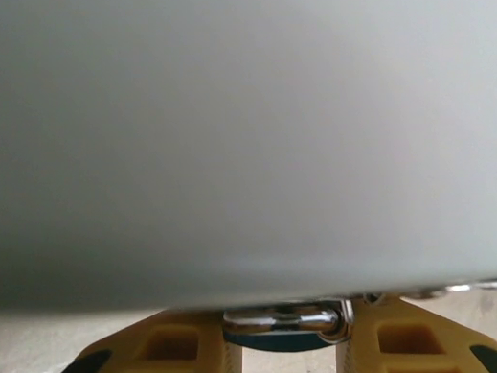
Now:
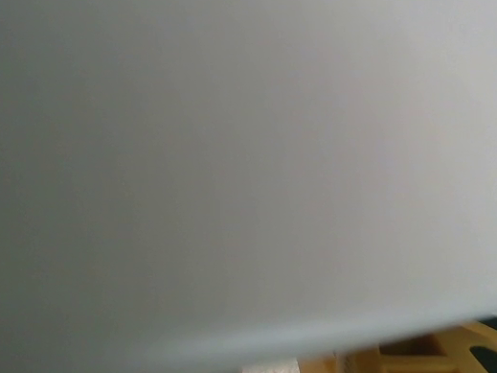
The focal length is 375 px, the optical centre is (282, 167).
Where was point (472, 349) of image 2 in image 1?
on the gripper
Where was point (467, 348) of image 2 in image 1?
on the gripper
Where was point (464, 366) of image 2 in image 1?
on the gripper
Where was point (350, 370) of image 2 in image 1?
on the gripper
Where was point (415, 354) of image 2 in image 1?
on the gripper
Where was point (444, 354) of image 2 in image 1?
on the gripper
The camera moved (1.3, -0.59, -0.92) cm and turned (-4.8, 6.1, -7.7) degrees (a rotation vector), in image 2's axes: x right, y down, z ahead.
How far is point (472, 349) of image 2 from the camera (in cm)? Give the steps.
Same point in image 1: it moves with the camera, so can't triangulate
Estimated depth ≈ 6.2 cm
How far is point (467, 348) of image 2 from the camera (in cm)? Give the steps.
Same point in image 1: it moves with the camera, so can't triangulate
Estimated depth ≈ 6.3 cm
